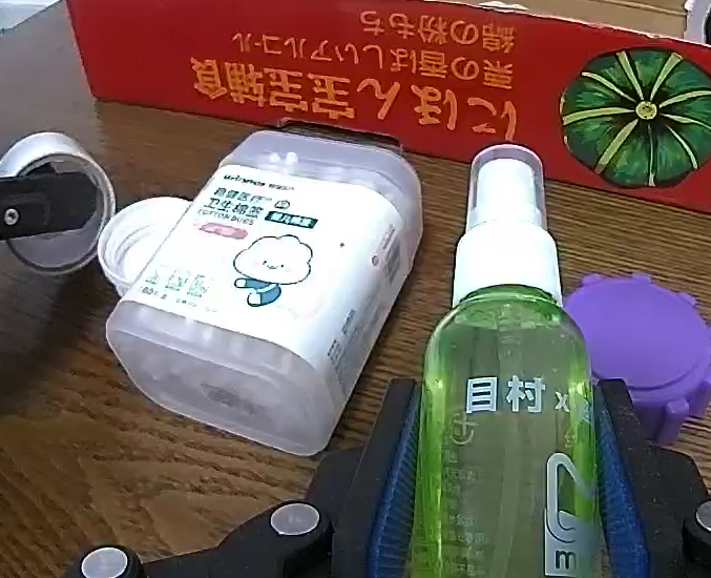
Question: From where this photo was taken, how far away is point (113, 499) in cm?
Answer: 16.3cm

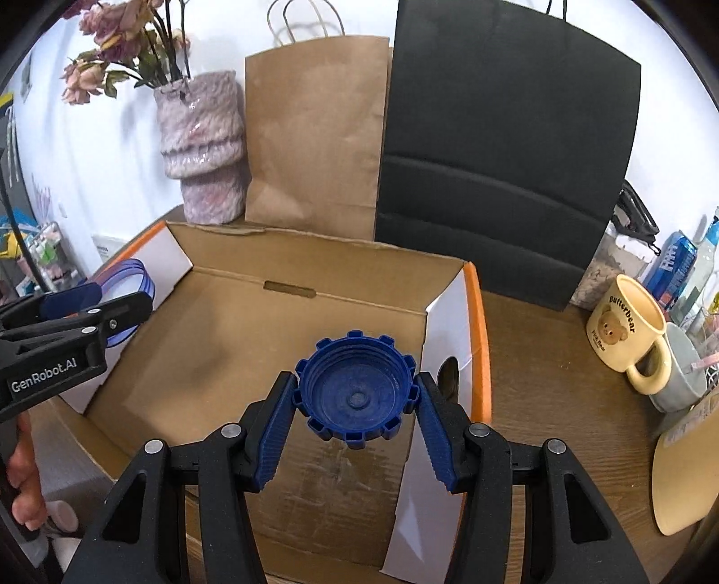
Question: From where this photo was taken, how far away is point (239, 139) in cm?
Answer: 31.5cm

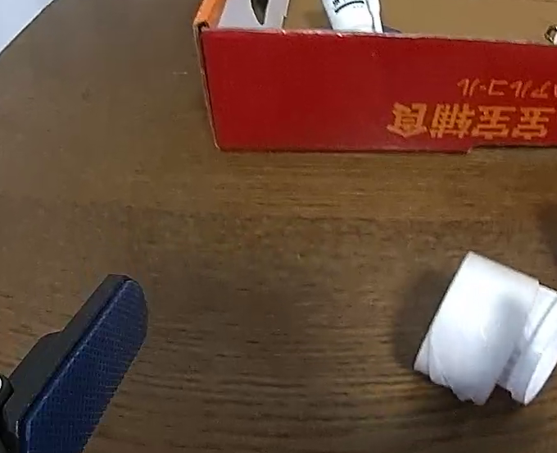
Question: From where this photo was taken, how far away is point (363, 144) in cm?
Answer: 24.4cm

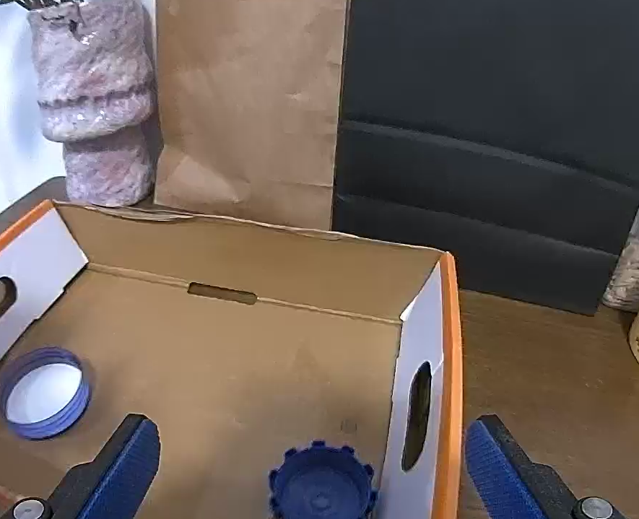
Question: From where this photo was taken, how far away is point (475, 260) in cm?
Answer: 35.4cm

